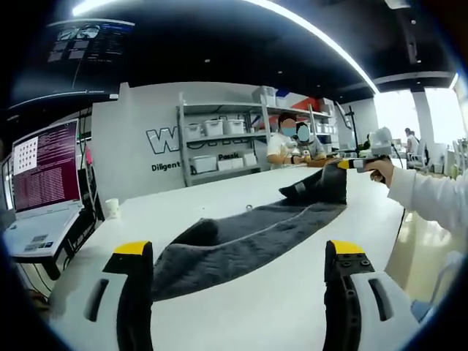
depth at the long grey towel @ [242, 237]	33.2 cm.
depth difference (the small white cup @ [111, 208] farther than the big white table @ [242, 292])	33.8 cm.
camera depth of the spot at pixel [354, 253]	6.4 cm.
